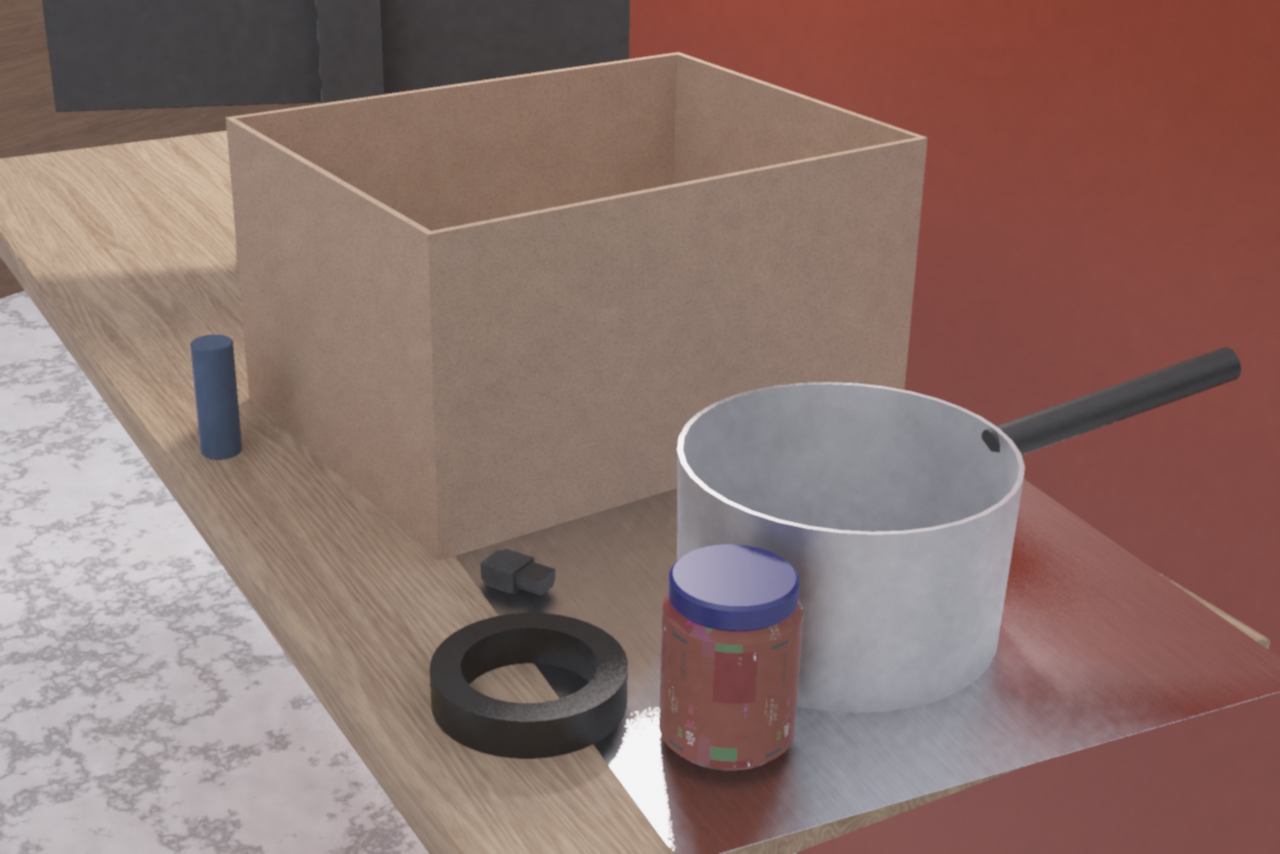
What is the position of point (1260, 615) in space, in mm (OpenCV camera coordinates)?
(491, 149, 1382)

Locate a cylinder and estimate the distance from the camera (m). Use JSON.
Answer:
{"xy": [216, 396], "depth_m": 1.226}

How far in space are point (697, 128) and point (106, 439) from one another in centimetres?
194.2

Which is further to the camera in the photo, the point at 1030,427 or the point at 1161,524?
the point at 1161,524

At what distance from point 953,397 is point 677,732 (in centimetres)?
81.6

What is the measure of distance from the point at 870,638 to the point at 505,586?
0.247 meters

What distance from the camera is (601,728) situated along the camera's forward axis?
37.23 inches

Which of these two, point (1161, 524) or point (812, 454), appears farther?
point (1161, 524)

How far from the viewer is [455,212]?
1.385 meters

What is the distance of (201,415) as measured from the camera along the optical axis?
1235 millimetres

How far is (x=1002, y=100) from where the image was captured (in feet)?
5.000

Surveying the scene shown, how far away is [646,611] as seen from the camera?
107.1cm

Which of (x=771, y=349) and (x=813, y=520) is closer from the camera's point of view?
(x=813, y=520)

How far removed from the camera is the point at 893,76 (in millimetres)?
1649

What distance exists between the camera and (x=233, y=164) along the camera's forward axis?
1.258 m

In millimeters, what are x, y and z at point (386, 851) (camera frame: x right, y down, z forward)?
(-304, 509, 2096)

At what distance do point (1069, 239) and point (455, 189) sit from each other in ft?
1.714

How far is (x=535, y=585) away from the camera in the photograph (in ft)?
3.529
